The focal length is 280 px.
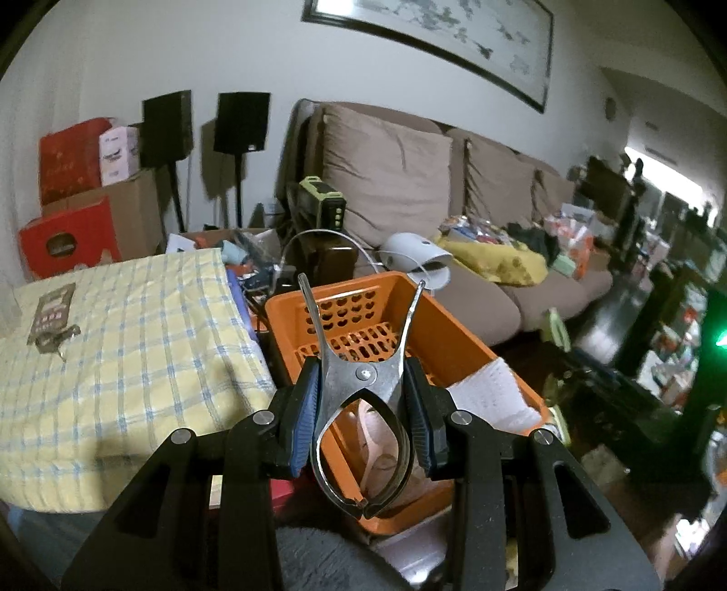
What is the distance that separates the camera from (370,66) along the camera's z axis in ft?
3.011

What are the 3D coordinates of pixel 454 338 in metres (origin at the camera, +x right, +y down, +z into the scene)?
(0.128, 0.063, 0.367)

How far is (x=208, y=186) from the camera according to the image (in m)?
0.959

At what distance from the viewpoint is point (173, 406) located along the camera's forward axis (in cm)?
18.0

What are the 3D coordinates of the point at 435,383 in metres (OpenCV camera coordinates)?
(0.107, 0.131, 0.377)

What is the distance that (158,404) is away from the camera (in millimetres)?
177

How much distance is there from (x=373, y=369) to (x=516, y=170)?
151.8cm

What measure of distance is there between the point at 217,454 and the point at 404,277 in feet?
1.369

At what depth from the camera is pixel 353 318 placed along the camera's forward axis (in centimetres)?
46.9

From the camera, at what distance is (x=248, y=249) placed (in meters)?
0.721

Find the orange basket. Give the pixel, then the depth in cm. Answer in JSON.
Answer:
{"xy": [459, 346], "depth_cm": 35.8}

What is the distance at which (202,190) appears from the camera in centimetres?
95.7

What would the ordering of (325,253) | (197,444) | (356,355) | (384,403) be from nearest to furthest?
(197,444)
(384,403)
(356,355)
(325,253)

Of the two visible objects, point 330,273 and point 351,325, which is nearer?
point 351,325

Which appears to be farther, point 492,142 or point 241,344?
point 492,142

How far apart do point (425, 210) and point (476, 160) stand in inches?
17.11

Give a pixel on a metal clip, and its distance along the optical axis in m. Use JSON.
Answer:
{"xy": [359, 387], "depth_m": 0.104}

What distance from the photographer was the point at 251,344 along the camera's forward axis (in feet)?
0.895

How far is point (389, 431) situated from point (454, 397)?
8.7cm
